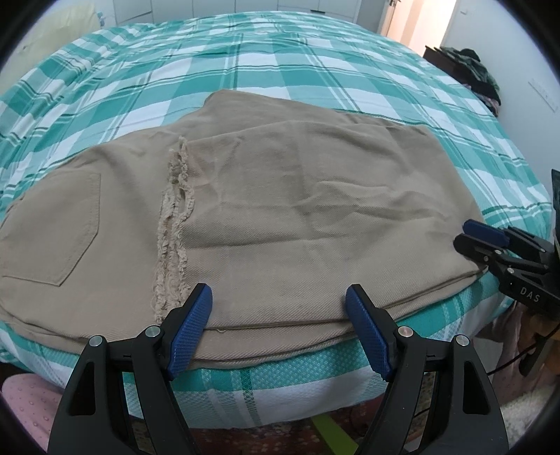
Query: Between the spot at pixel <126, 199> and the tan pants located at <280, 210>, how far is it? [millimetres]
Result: 129 mm
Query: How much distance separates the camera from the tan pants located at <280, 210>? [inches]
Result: 6.0 in
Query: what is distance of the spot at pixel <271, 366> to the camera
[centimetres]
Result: 9.9 cm
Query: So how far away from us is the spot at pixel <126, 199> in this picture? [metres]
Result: 0.148 m
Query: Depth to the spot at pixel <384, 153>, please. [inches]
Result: 7.9 in
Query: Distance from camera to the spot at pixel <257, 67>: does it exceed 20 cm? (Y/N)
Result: Y
